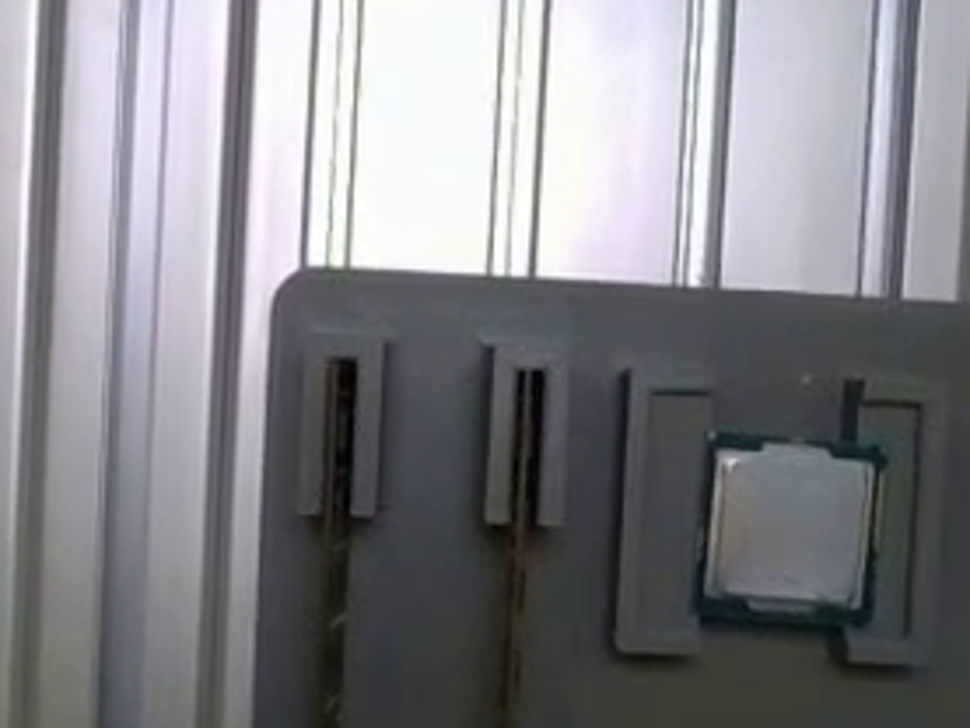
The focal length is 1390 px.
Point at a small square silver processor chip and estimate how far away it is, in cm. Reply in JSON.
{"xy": [789, 544], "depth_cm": 27.7}
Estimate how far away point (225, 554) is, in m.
0.29
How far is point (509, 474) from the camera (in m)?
0.27
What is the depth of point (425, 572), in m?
0.29
